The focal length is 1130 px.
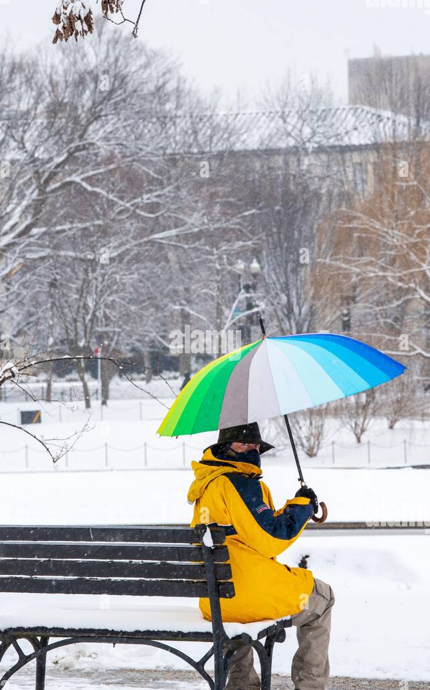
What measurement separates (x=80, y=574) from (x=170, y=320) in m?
42.6

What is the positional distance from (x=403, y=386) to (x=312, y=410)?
4.00m

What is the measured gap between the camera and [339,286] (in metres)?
35.9

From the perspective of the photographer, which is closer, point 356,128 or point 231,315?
point 231,315

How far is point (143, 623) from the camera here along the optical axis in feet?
17.0

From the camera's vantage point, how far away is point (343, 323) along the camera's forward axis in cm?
3982

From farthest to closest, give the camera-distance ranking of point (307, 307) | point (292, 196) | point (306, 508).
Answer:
point (292, 196)
point (307, 307)
point (306, 508)

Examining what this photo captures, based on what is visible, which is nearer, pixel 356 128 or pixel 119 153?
pixel 119 153

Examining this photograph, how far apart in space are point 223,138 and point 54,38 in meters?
44.7

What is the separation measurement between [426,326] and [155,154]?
39.4ft

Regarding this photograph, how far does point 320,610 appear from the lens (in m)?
5.31

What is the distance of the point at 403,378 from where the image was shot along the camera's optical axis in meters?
31.3

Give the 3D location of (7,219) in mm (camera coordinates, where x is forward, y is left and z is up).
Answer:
(39062, 7183, 4327)

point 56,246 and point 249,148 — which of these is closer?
point 56,246

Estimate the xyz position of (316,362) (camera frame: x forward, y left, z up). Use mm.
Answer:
(5395, -484, -86)

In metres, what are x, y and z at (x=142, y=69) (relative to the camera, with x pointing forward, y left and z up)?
(41.50, 2.66, 10.08)

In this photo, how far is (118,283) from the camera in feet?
135

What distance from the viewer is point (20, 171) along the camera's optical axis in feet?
128

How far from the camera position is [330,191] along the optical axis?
51903 millimetres

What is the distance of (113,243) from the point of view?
134ft

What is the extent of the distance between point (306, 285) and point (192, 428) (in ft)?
110

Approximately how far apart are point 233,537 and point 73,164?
124 ft

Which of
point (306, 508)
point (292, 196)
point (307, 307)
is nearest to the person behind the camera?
point (306, 508)
